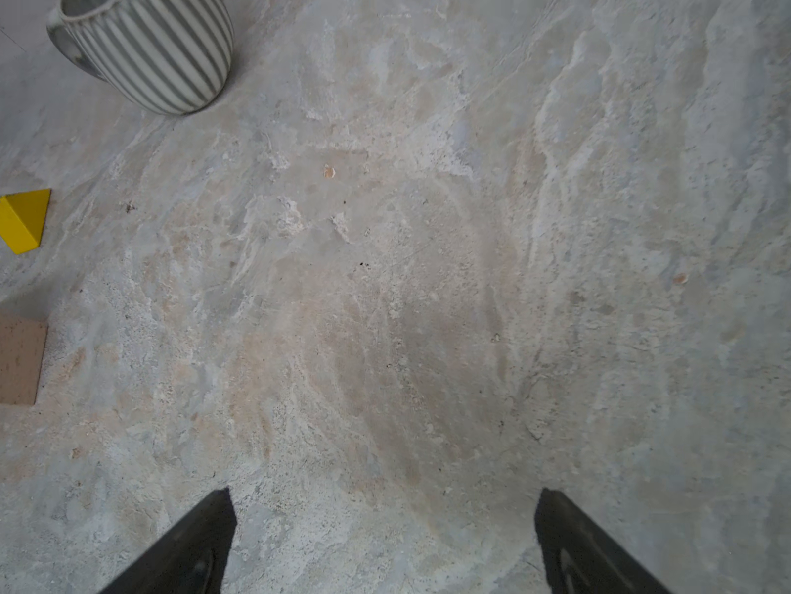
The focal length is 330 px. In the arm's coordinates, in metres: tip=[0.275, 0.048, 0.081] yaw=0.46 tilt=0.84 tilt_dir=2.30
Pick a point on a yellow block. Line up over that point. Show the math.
Yellow block: pixel (18, 219)
Where the gripper would land: (422, 483)
Error right in the picture ≈ -0.328 m
Error up in the picture ≈ 0.187 m
Picture right, in the arm's axes = (cos(yaw), sin(yaw)) = (cos(0.46), sin(0.46)) = (0.896, 0.444)
Picture up, in the arm's axes = (-sin(yaw), cos(yaw)) = (-0.444, 0.896)
Move = error right × picture right + error up × picture up = -0.328 × (0.896, 0.444) + 0.187 × (-0.444, 0.896) = (-0.377, 0.022) m
Goal = tip + move = (0.275, 0.048) + (-0.377, 0.022) = (-0.102, 0.070) m
Length of the move = √((-0.377)² + 0.022²) = 0.378 m
Already lined up (within 0.02 m)? 0.378 ≥ 0.02, so no
